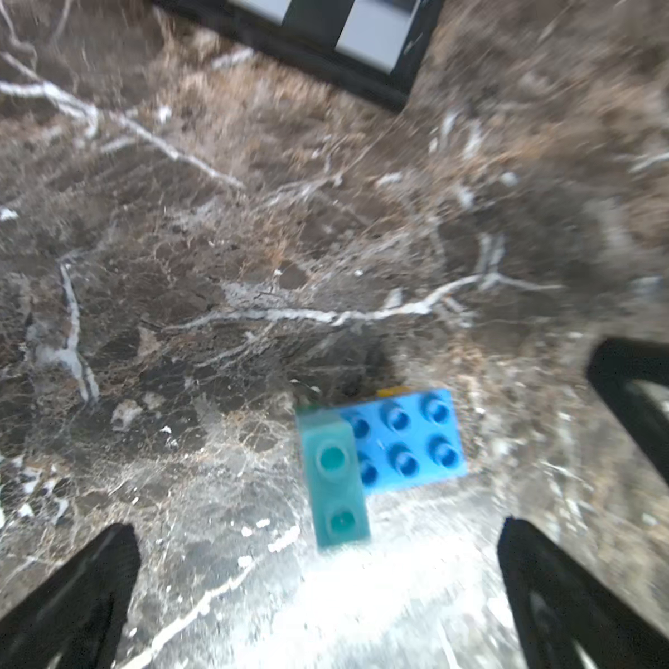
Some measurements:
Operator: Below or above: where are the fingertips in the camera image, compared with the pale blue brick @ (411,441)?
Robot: below
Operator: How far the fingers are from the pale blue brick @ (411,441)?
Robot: about 6.5cm
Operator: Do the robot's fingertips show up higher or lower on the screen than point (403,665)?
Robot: higher
